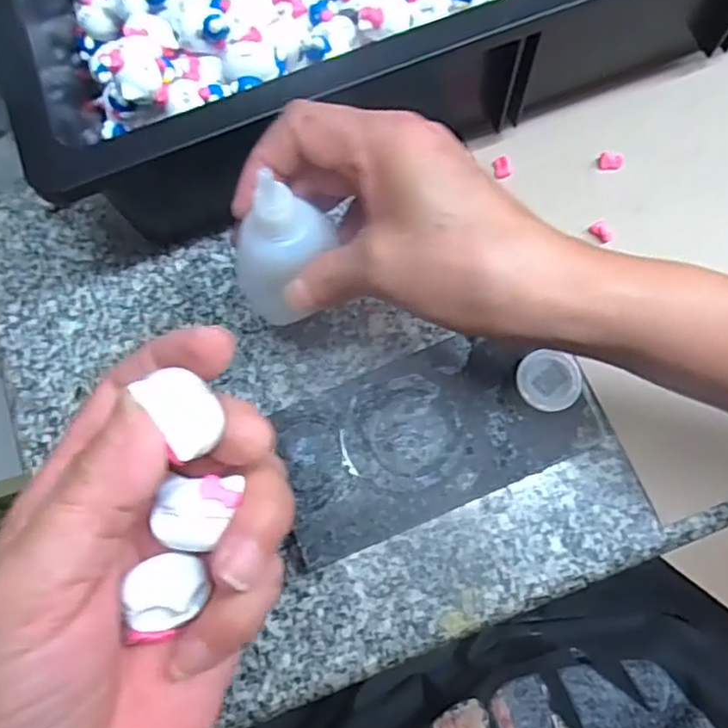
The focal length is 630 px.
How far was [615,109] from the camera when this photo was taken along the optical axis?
0.363 meters

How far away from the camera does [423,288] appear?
218 millimetres

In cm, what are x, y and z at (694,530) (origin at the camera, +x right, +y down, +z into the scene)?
(15.4, 7.8, 29.5)

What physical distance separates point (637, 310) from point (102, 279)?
27.5cm

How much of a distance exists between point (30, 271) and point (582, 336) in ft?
0.974

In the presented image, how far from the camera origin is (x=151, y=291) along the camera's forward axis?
34.5cm

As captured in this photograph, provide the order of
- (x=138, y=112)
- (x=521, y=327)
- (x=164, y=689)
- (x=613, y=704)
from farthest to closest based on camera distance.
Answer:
(x=138, y=112) > (x=613, y=704) > (x=521, y=327) > (x=164, y=689)

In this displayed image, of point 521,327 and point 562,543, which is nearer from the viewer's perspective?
point 521,327

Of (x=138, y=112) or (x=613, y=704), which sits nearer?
(x=613, y=704)

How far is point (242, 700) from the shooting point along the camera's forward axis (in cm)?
28.5

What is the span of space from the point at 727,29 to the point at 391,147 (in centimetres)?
23.8

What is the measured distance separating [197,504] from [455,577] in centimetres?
15.6

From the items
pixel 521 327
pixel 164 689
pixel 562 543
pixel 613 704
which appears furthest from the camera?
pixel 562 543

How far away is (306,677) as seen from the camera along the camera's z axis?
0.941 ft

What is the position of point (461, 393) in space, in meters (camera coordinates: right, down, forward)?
(0.046, 0.014, 0.299)

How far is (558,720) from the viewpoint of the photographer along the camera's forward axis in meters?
0.269

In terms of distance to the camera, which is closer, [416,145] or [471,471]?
[416,145]

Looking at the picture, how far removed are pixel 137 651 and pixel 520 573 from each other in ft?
0.583

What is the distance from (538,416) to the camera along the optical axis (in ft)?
0.962

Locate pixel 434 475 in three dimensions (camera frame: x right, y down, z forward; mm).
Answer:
(33, 51, 290)

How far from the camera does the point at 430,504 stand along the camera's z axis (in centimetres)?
28.8

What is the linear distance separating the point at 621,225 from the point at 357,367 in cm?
16.2

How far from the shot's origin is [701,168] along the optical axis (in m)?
0.350
